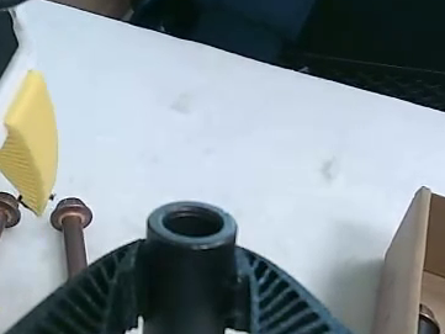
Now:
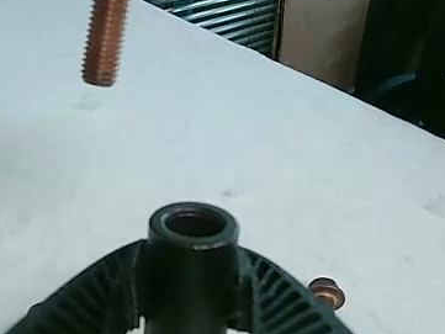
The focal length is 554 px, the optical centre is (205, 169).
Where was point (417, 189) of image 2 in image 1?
[160, 93]
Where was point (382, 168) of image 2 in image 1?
[126, 80]
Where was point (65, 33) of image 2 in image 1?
out of view
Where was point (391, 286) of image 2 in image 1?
[139, 189]
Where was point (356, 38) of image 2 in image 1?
out of view
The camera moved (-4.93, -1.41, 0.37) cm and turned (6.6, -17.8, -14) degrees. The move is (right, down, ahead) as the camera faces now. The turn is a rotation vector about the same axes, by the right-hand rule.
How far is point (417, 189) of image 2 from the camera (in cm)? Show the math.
Same point in image 1: (160, 93)
Lens distortion: small
Corrected for the turn = (160, 93) rotated by (-6.6, 17.8, 14) degrees = (345, 169)
Shift in x = 345 - 417 = -72 px
Pixels from centre = 345 - 205 = 140 px
Depth = (focal length * move right - pixels from centre * move ahead) / shift = (554 * (-4.93) - 140 * 0.37) / (-72) = (-2731.22 - 51.8) / (-72) = -2783.02 / (-72) = 38.7 cm
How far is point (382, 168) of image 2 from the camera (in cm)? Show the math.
Same point in image 1: (126, 80)
Lens distortion: small
Corrected for the turn = (126, 80) rotated by (-6.6, 17.8, 14) degrees = (314, 149)
Shift in x = 314 - 382 = -68 px
Pixels from centre = 314 - 205 = 109 px
Depth = (focal length * move right - pixels from centre * move ahead) / shift = (554 * (-4.93) - 109 * 0.37) / (-68) = (-2731.22 - 40.33) / (-68) = -2771.55 / (-68) = 40.8 cm
